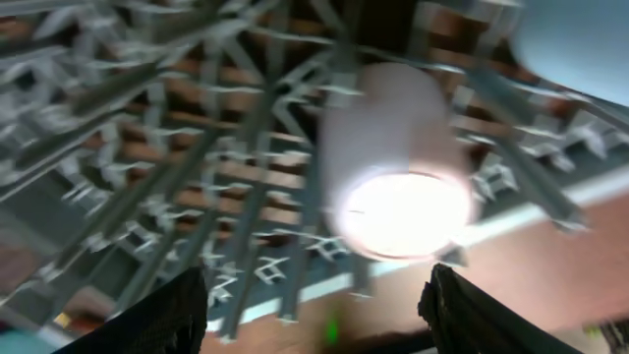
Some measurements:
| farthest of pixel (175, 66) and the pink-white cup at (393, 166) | pixel (175, 66) |
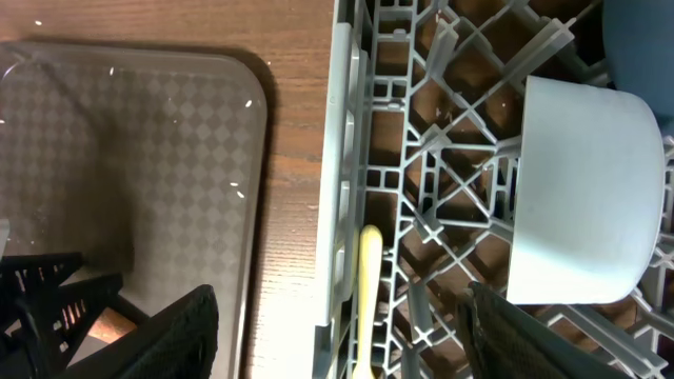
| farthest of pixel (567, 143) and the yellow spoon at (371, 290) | the yellow spoon at (371, 290) |
